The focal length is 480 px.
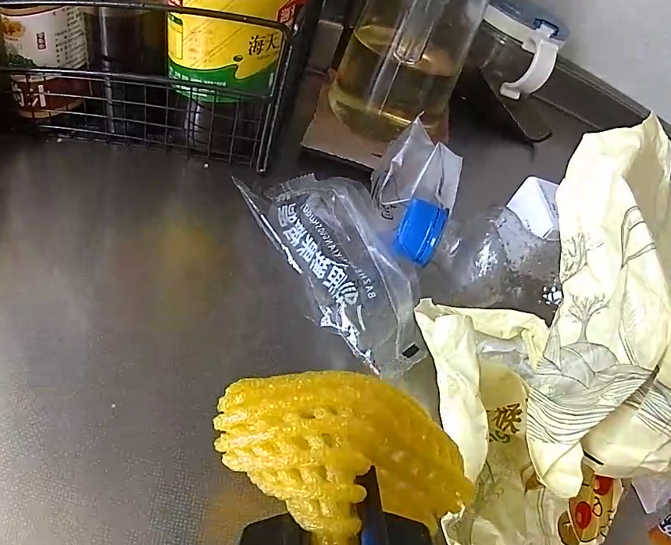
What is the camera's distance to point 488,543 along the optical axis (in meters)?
0.147

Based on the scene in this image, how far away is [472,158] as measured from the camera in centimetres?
35.0

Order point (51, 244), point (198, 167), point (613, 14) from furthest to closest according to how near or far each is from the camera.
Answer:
1. point (613, 14)
2. point (198, 167)
3. point (51, 244)

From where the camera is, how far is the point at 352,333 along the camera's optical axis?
0.208 m

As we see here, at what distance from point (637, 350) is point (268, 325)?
0.152m

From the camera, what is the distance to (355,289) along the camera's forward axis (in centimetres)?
21.5

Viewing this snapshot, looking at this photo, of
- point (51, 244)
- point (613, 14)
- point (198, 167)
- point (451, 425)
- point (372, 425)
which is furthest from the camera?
point (613, 14)

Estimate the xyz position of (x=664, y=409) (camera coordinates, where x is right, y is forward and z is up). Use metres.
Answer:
(0.108, 0.125, -0.040)

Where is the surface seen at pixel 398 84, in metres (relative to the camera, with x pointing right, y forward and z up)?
(0.039, 0.288, 0.121)

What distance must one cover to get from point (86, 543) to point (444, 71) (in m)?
0.311

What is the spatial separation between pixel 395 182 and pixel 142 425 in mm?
163

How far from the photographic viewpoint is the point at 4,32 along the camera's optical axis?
197mm

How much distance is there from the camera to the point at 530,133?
0.393m

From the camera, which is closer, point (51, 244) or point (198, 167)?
point (51, 244)

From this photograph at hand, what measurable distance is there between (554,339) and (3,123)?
0.330 metres

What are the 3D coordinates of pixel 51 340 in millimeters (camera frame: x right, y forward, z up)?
(-124, 182, -25)

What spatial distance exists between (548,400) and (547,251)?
99 mm

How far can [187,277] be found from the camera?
8.64 inches

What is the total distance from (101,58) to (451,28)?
0.646ft

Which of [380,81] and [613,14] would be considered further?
[613,14]

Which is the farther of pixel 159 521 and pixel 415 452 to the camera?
pixel 159 521

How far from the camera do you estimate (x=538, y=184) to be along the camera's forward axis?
0.270 metres

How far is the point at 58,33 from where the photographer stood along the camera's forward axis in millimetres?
207
